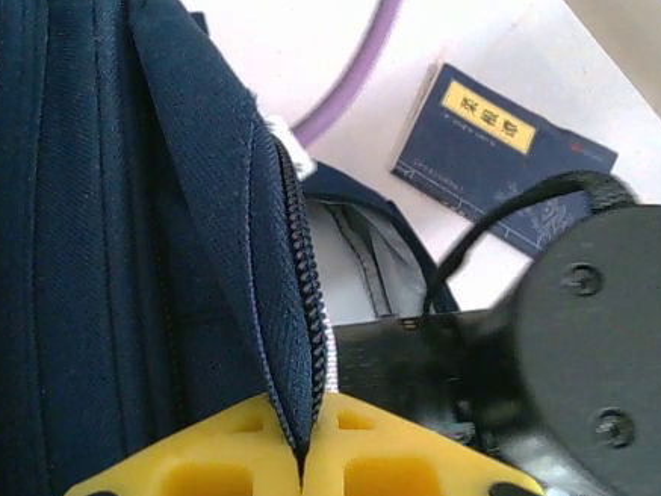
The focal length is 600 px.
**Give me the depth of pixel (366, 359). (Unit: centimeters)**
18.9

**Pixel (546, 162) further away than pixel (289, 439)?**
yes

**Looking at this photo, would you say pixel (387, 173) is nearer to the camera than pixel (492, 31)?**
yes

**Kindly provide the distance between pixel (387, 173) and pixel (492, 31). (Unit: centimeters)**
22.1

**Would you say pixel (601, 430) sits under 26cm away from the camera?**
yes

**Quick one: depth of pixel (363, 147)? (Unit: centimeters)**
51.4

